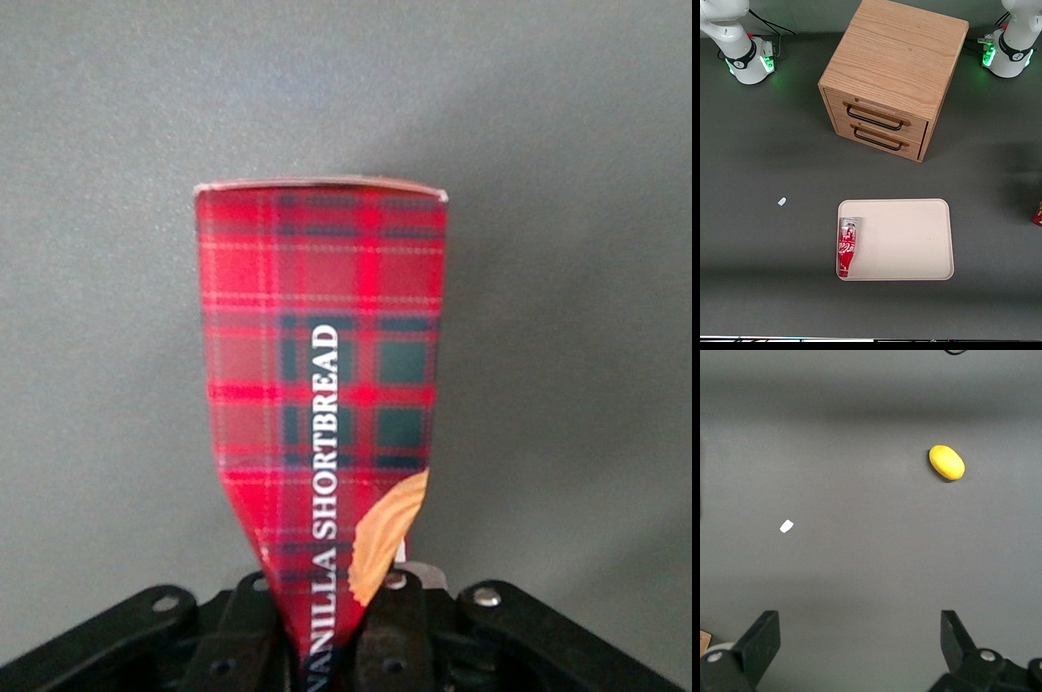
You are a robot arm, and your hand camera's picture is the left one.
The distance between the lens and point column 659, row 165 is 0.182 m.
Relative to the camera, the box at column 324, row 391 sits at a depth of 0.095 m.
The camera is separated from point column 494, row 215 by 0.187 m.
